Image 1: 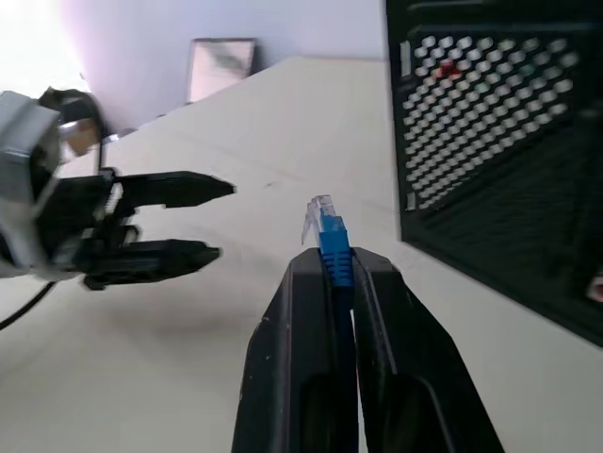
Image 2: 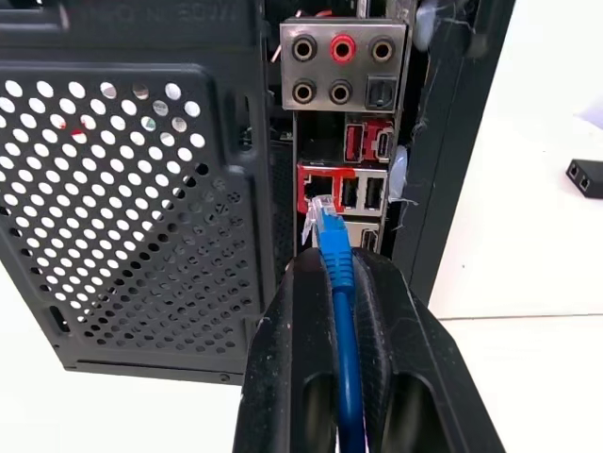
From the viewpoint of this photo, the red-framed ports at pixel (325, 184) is 0.139 m away.
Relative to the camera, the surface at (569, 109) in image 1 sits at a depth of 0.159 m.
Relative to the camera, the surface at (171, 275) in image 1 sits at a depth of 0.219 m.
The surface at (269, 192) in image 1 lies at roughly 0.399 m from the camera.
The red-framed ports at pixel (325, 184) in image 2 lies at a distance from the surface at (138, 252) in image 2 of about 0.085 m.
